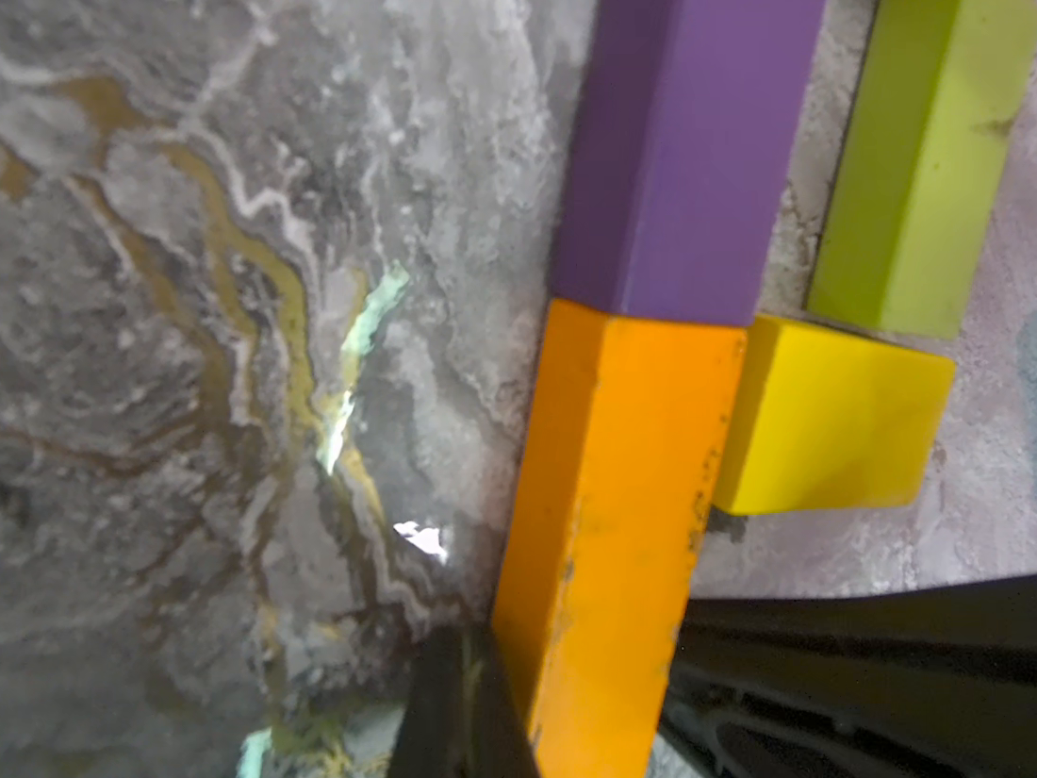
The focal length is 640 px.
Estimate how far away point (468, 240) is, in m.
0.085
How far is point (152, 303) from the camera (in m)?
0.068
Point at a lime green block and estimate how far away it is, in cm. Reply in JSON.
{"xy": [949, 57], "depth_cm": 10.6}
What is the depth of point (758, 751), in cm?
10.3
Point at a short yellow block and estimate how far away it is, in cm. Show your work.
Position in the image: (842, 400)
Edge pixels: (818, 507), (855, 335)
Apparent span = √((855 - 818)² + (507 - 335)²) = 176 px
Physical span ≈ 2.9 cm
Distance = focal length × physical span / apparent span = 640 × 2.9 / 176 = 10.5 cm
